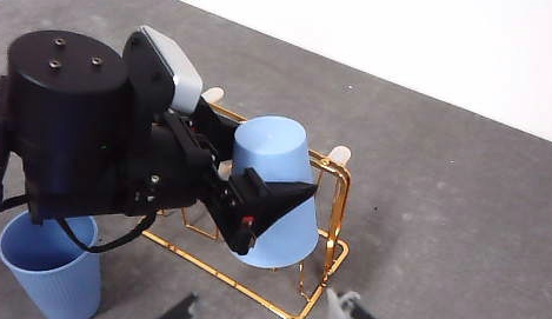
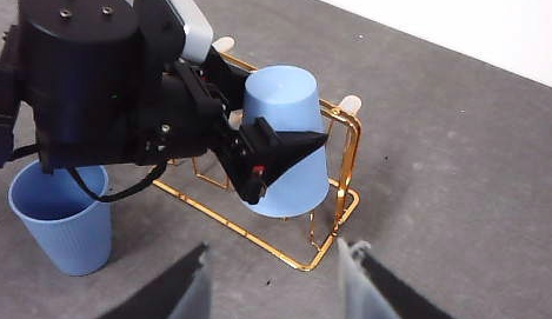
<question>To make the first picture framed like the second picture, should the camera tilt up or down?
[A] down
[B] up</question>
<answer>A</answer>
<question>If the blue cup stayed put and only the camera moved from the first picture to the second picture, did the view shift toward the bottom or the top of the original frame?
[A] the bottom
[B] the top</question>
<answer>A</answer>
